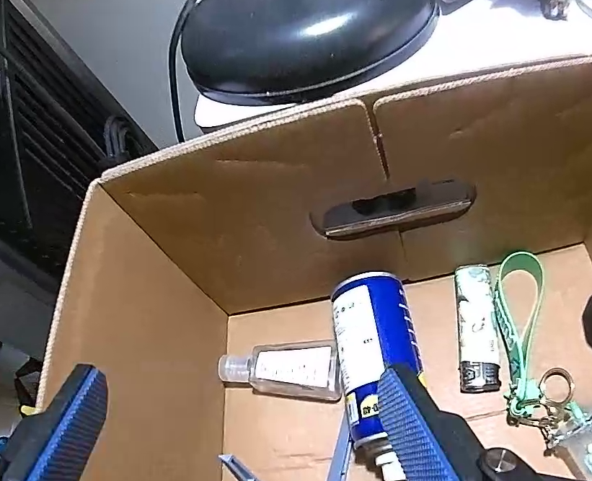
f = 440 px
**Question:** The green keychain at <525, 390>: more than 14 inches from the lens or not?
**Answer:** No

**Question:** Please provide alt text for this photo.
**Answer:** Open gripper fingers reach over a cardboard box containing various small items.

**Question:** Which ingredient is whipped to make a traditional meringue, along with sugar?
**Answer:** Egg whites

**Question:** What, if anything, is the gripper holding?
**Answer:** The gripper does not appear to be holding anything, as its fingers are spread apart.

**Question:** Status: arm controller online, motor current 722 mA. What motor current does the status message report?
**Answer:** 722 mA

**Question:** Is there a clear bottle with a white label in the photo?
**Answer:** Yes, a clear bottle with a white label is lying on its side.

